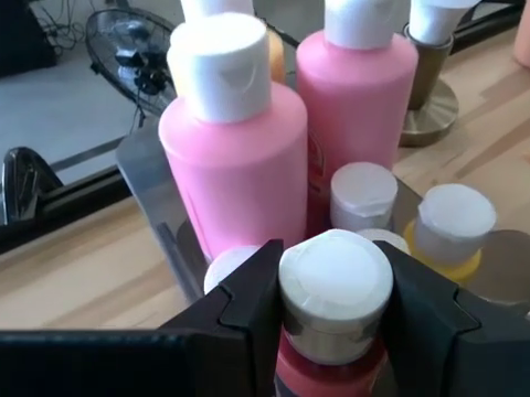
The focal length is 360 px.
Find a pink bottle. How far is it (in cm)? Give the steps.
Pixel: (232, 127)
Opposite edges: (163, 144), (305, 121)
Size in the image = √((305 − 163)² + (144 − 121)²) = 144 px
True size ≈ 4.4 cm
Depth = focal length × true size ÷ size in the image = 360 × 4.4 ÷ 144 = 11.0 cm
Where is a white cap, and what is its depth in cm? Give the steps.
Pixel: (364, 183)
Opposite edges: (332, 195), (395, 198)
Size in the image = √((395 − 332)² + (198 − 195)²) = 63 px
True size ≈ 2.4 cm
Depth = focal length × true size ÷ size in the image = 360 × 2.4 ÷ 63 = 13.7 cm
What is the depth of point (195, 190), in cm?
11.4
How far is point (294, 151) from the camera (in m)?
0.112
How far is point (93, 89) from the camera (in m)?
2.012
